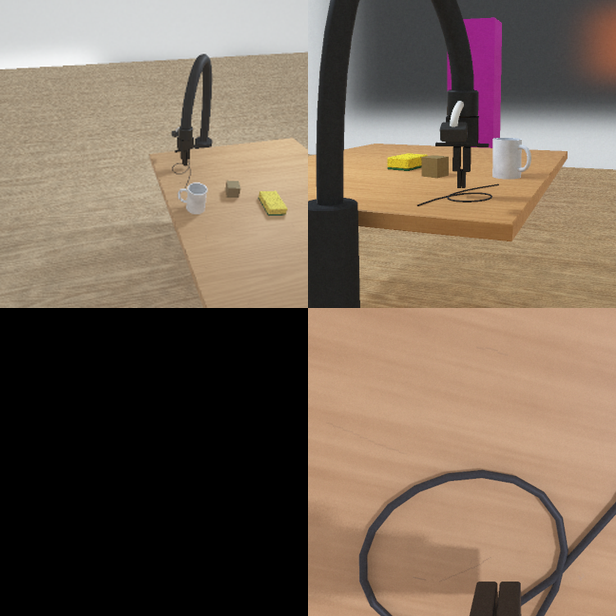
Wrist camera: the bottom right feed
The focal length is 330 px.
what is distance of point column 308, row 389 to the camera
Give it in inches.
Close to 5.1 inches.
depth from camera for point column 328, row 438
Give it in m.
Estimated at 0.135 metres.
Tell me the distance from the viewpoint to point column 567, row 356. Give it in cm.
11.1 centimetres, roughly.
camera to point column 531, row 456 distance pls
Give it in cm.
Close to 12.4 centimetres.
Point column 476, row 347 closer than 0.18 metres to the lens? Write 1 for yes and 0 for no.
1
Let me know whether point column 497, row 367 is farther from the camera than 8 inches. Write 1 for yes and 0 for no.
0
